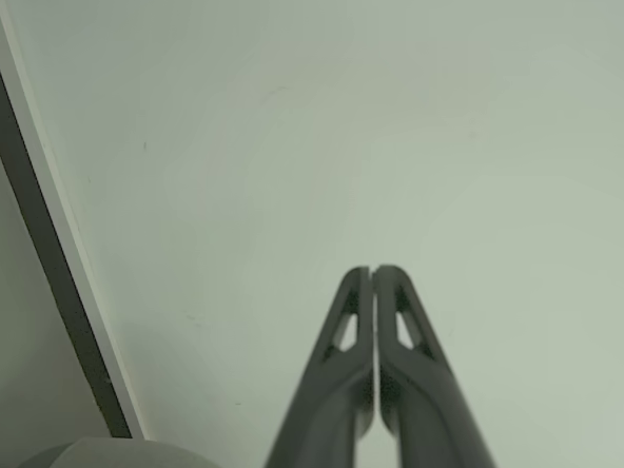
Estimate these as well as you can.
1. How much is the distance from the spot at pixel (567, 56) to the spot at pixel (201, 259)?
Options: 55.6 cm | 87.8 cm
55.6 cm
2. Is the spot at pixel (96, 167) out past 40 cm from the camera?
Options: Yes | No
Yes
3. camera to the spot at pixel (284, 303) distance pls
Options: 49.7 cm | 127.7 cm | 79.6 cm
79.6 cm
4. I'm trying to figure out if the spot at pixel (95, 386) or the spot at pixel (567, 56) is closer to the camera. Which?
Options: the spot at pixel (95, 386) | the spot at pixel (567, 56)
the spot at pixel (567, 56)
5. Report the point-to-point distance between the spot at pixel (345, 189) and the spot at pixel (95, 386).
Options: 108.0 cm | 32.0 cm | 58.8 cm | 198.4 cm
58.8 cm
6. Estimate depth: the spot at pixel (211, 47).
Options: 61.7 cm | 30.7 cm
61.7 cm
7. camera to the spot at pixel (345, 189) distance pls
Options: 68.9 cm | 32.9 cm
68.9 cm
